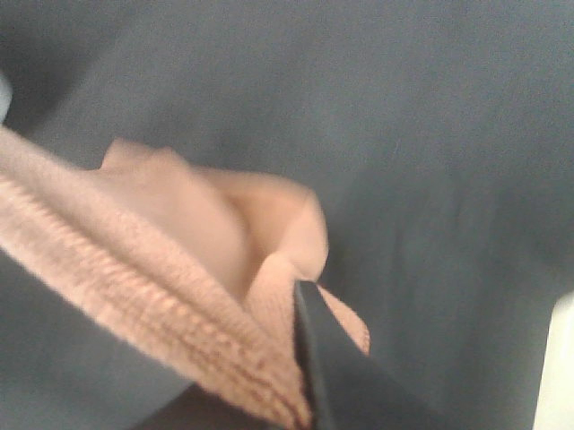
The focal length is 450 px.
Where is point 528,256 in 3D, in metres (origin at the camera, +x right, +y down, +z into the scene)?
(0.255, 0.060, 0.478)

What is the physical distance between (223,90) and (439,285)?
0.324 metres

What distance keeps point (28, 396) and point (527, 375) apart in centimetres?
46.6

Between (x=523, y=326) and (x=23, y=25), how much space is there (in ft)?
2.146

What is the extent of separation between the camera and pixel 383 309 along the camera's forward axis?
451mm

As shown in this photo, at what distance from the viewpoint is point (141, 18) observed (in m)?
0.560

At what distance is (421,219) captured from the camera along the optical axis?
48.6 centimetres

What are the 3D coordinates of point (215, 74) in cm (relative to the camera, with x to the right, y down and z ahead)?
(-8.6, -15.0, 53.8)

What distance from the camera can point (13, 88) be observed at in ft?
1.692

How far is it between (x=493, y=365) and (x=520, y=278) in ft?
0.310

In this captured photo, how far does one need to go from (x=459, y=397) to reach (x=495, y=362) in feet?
0.165

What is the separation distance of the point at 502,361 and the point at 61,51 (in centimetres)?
58.9

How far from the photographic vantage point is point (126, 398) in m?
0.413

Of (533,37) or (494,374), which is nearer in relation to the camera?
(494,374)

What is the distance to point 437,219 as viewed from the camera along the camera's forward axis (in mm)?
487

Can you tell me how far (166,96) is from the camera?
1.718ft

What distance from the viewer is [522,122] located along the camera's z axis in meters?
0.536

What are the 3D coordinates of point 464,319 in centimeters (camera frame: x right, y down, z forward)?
(17.7, 12.0, 45.2)

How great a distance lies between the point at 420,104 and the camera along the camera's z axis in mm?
539
